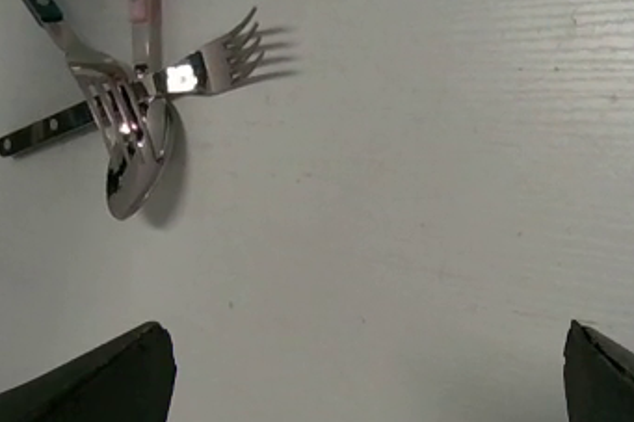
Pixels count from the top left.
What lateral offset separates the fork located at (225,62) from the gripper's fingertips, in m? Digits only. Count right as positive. -0.075
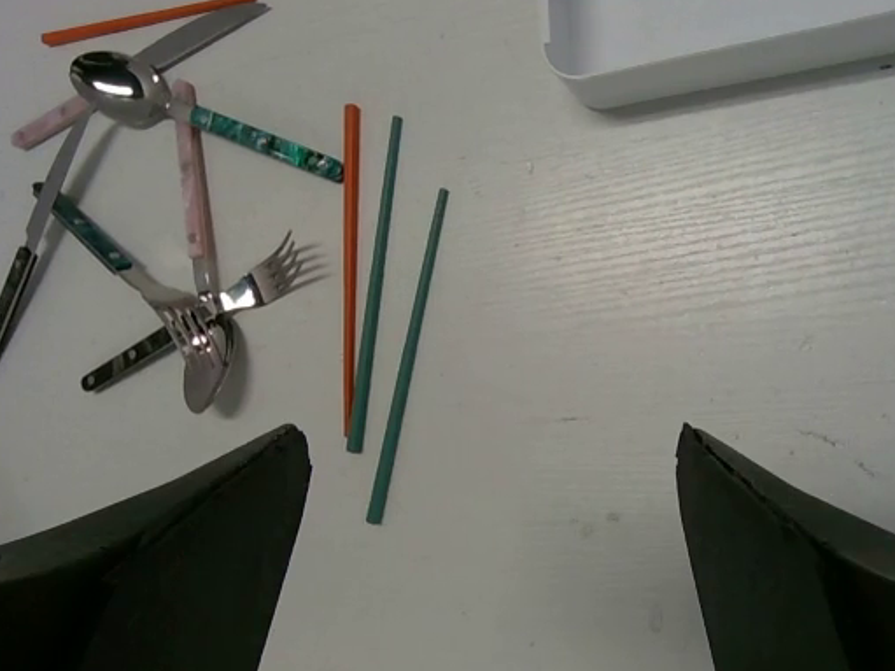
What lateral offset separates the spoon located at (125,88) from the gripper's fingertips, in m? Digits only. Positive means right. -0.248
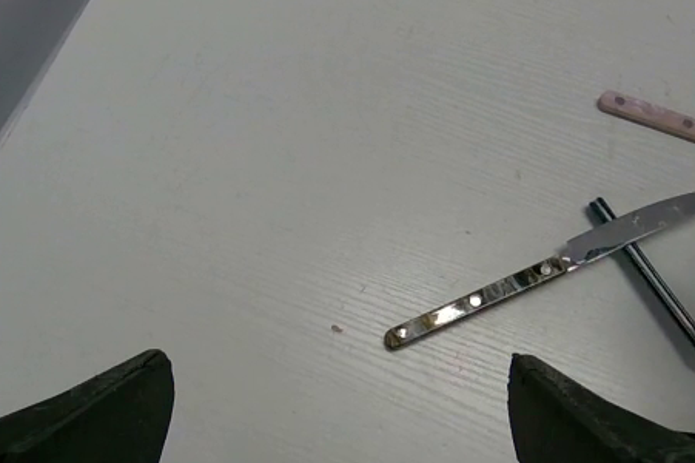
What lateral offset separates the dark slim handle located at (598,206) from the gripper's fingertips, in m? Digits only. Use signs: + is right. +0.151
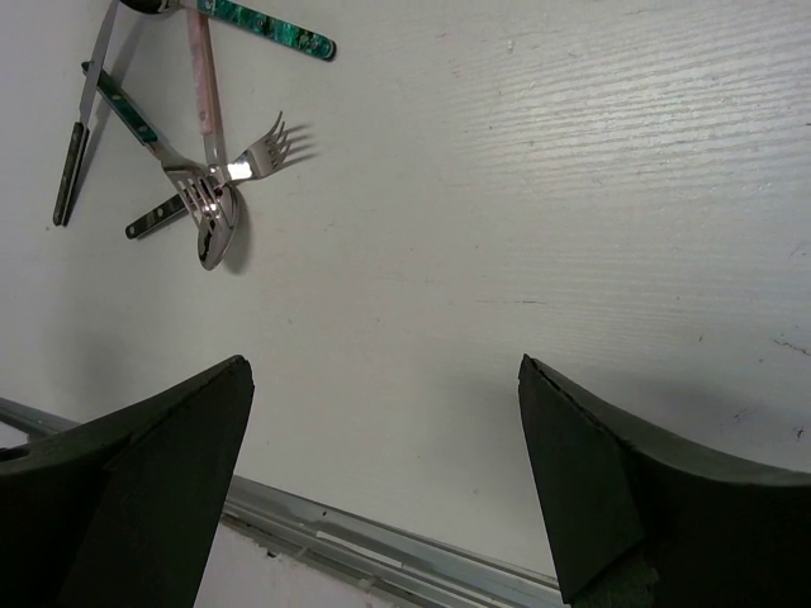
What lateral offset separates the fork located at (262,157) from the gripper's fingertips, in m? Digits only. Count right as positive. -0.093
